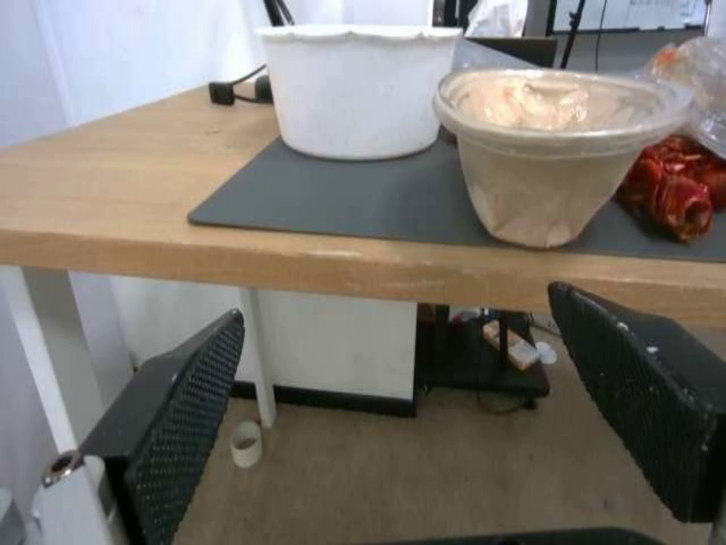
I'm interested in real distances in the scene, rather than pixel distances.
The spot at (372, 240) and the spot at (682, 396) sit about 199mm from each other.
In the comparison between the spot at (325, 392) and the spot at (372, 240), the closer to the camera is the spot at (372, 240).
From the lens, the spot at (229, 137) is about 478mm away.
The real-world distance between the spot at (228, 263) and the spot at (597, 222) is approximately 267mm.
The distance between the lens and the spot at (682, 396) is 69mm.
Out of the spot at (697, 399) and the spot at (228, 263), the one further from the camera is the spot at (228, 263).
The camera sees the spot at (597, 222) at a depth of 267mm.
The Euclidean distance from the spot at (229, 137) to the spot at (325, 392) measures 812mm.
